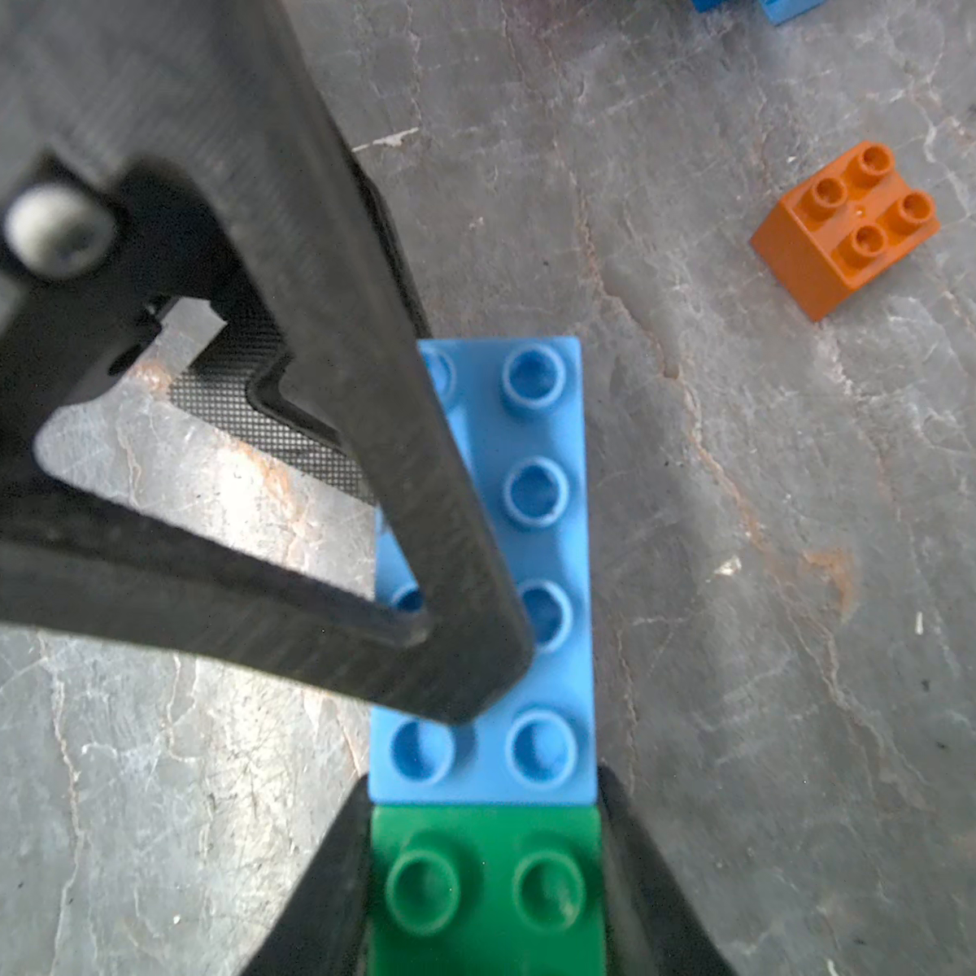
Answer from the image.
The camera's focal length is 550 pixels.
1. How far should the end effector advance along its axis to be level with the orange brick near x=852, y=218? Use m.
0.104 meters
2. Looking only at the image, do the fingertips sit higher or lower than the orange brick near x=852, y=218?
lower
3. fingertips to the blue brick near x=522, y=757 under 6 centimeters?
yes
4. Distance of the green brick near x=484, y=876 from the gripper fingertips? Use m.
0.023 meters
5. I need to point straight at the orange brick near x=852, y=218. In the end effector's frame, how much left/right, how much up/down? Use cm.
right: 10.1 centimeters; up: 8.2 centimeters
